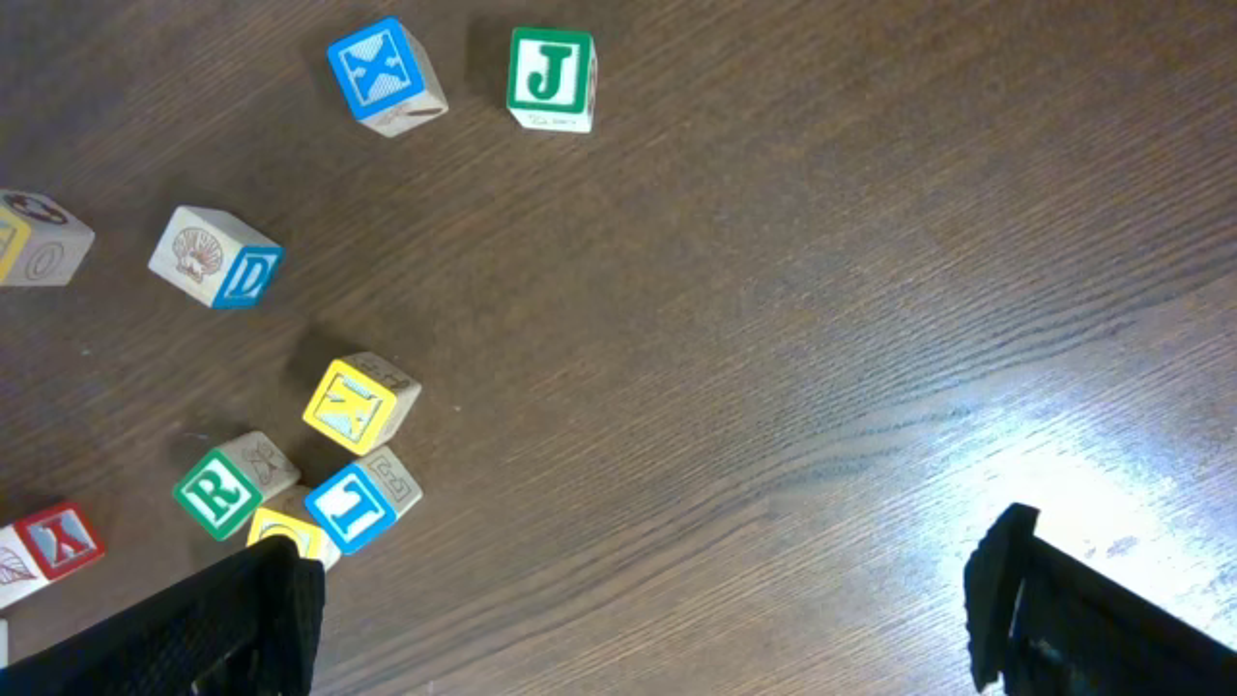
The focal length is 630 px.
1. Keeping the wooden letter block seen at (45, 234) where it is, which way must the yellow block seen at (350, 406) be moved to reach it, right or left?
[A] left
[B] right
A
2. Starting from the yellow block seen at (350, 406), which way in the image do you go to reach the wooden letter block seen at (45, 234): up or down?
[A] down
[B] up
B
